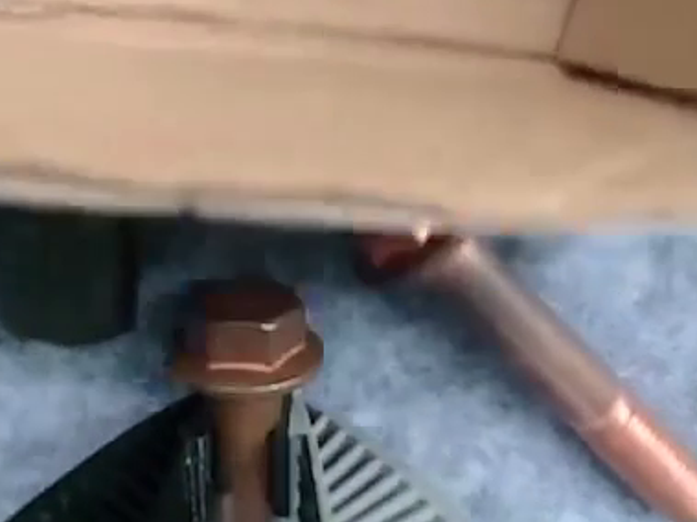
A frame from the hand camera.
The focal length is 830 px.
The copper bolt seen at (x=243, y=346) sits 4 in from the camera.
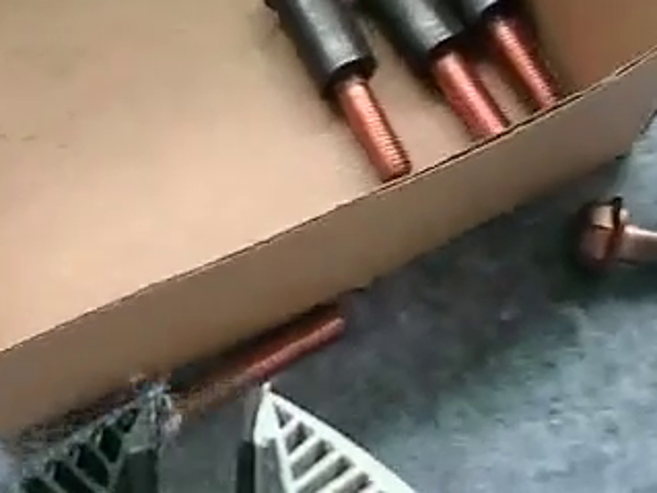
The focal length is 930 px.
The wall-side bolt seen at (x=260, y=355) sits 9 in from the camera.
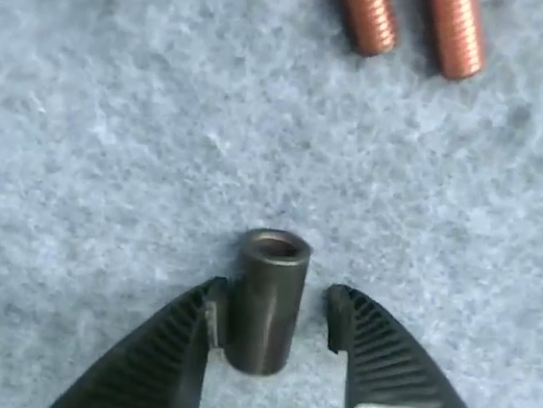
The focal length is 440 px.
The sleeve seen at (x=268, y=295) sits 4 in from the camera.
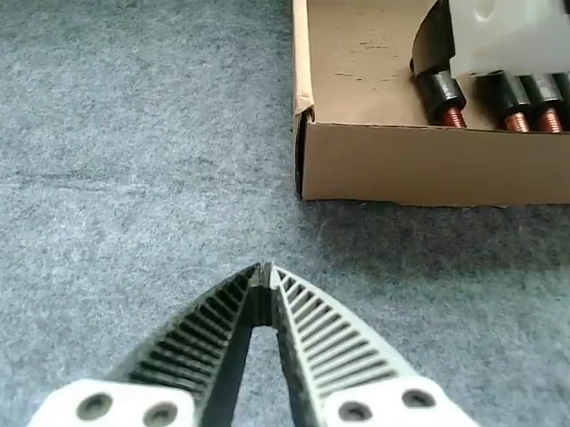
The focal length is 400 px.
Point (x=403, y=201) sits 7 in from the camera.
